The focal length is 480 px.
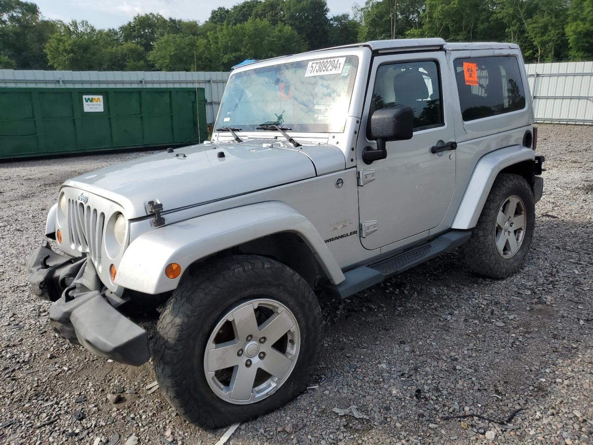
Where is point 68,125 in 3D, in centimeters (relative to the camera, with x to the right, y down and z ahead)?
(-662, -281, 1388)

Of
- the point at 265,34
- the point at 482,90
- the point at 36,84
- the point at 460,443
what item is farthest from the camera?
the point at 265,34

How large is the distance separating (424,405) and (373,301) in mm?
1413

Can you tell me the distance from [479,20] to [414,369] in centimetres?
5727

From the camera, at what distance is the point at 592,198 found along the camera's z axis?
7301 millimetres

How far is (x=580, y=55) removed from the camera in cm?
3691

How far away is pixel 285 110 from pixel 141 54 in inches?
2698

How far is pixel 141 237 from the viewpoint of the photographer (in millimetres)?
2363

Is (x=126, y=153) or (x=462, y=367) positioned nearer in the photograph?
(x=462, y=367)

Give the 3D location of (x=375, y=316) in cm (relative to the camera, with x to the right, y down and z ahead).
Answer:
(64, 77, 387)

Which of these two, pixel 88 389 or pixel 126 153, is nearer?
pixel 88 389

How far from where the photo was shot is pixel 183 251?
2213 mm

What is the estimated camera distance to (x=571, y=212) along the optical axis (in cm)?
660

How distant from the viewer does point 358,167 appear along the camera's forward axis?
3160 millimetres

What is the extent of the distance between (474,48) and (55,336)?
4185 millimetres

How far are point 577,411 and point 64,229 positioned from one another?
129 inches

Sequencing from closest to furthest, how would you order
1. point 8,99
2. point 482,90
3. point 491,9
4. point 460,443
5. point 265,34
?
point 460,443, point 482,90, point 8,99, point 491,9, point 265,34

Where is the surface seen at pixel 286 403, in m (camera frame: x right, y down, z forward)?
(-0.06, 1.05, 2.78)

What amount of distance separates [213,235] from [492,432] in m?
1.80

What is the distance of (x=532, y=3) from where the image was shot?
1805 inches

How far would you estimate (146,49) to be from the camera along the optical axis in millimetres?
77812

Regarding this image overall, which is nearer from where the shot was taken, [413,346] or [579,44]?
[413,346]

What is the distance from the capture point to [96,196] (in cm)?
276
